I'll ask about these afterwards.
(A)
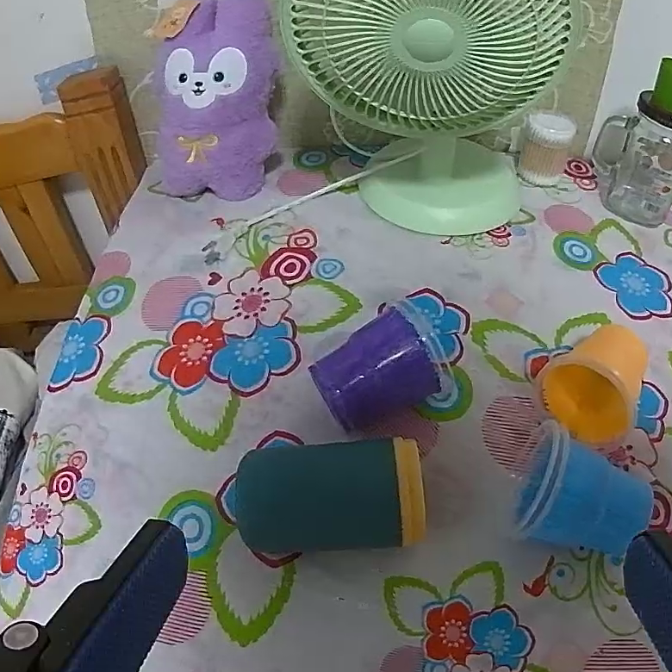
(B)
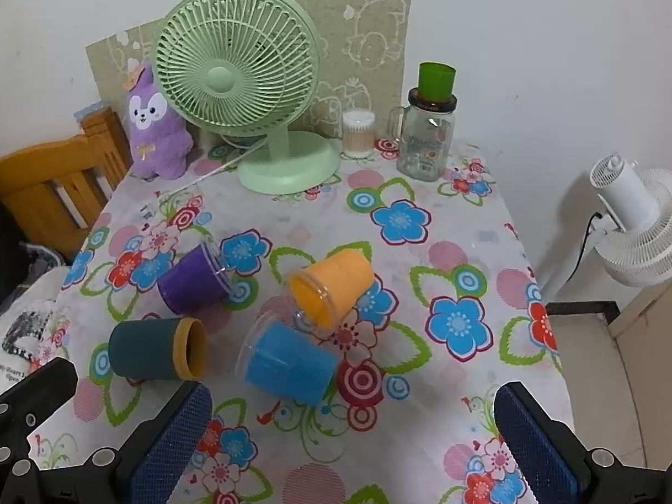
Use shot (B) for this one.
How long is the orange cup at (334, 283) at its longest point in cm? 9.3
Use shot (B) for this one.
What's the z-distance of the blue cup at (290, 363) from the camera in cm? 28.6
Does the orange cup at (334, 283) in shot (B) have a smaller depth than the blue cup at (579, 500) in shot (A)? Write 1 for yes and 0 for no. 0
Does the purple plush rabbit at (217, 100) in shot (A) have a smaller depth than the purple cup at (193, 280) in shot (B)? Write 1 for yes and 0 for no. 0
